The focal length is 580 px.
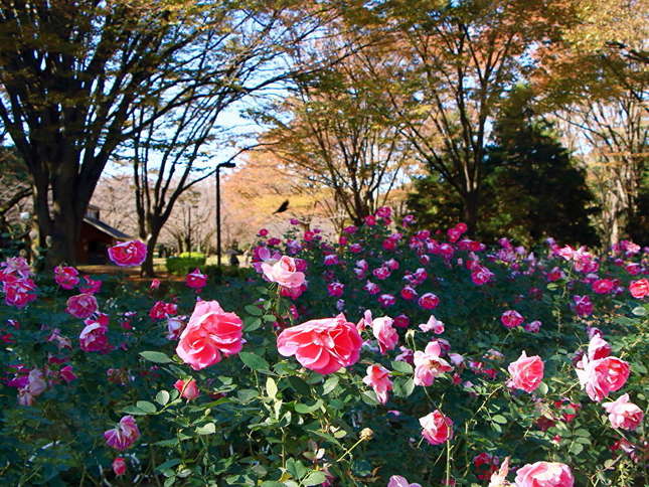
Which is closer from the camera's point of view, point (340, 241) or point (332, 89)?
point (340, 241)

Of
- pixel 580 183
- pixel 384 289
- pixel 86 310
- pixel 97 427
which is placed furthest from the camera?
pixel 580 183

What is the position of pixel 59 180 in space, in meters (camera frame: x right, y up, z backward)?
(-5.14, 1.22, -11.20)

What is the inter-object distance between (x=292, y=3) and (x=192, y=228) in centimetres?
3126

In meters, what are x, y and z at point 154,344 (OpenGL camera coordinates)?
(-0.68, -0.40, -2.29)

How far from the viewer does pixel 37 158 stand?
455 inches

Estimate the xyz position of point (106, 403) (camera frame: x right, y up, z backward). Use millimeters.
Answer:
(-850, -625, -2242)

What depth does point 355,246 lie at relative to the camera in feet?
17.1

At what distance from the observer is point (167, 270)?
23250mm

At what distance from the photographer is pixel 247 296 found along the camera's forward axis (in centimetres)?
575

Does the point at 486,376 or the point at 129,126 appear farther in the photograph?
the point at 129,126

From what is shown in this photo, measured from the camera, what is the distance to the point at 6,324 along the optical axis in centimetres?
234

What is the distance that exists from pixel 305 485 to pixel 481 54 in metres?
14.9

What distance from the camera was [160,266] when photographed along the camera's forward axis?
27.0 m

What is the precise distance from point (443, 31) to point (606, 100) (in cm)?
493

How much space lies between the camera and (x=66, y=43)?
30.4 feet

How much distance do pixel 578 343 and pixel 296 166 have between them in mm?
16228

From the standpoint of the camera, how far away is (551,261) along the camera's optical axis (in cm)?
609

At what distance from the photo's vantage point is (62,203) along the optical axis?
11.3 metres

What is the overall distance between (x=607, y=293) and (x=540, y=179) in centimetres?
1642

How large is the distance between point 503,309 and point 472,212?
1164cm

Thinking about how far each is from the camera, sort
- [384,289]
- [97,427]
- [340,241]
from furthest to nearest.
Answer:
[340,241] → [384,289] → [97,427]

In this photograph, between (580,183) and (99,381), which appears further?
(580,183)
